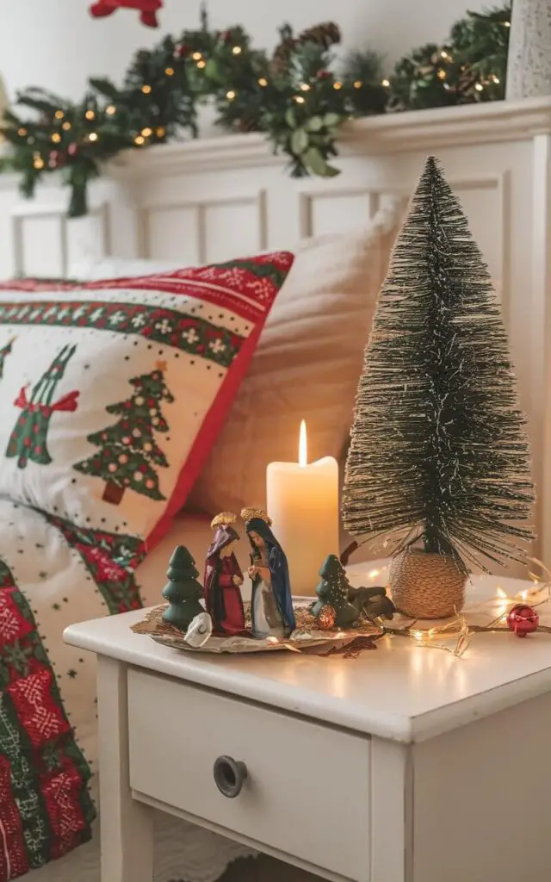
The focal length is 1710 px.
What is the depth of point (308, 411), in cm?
208.1
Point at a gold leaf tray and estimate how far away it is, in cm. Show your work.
Position in the image: (252, 644)
Edge pixels: (133, 630), (375, 635)
Size in pixels = sqrt((375 - 133)^2 + (635 - 630)^2) = 242 px
Real size: about 21.8 cm
Depth = focal length * real size / size in pixels = 1710 * 21.8 / 242 = 154.0 cm
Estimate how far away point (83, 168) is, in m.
2.708
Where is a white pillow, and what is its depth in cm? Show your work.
Position in the image: (302, 367)
Edge pixels: (223, 510), (398, 203)
Size in pixels = sqrt((398 - 223)^2 + (510 - 203)^2) = 353 px
Real size: about 43.7 cm
Depth = focal length * real size / size in pixels = 1710 * 43.7 / 353 = 211.7 cm
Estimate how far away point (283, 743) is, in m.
1.475
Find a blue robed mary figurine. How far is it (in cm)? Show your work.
Position in the image: (268, 579)
Edge pixels: (256, 508), (277, 636)
Size in pixels = sqrt((277 - 256)^2 + (636 - 508)^2) = 130 px
Real size: about 11.5 cm
Depth = focal length * real size / size in pixels = 1710 * 11.5 / 130 = 151.3 cm
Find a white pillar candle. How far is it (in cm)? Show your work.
Position in the image: (303, 514)
Edge pixels: (303, 420), (306, 595)
Size in pixels = sqrt((306 - 303)^2 + (595 - 420)^2) = 175 px
Real size: about 16.7 cm
Depth = focal length * real size / size in pixels = 1710 * 16.7 / 175 = 163.2 cm
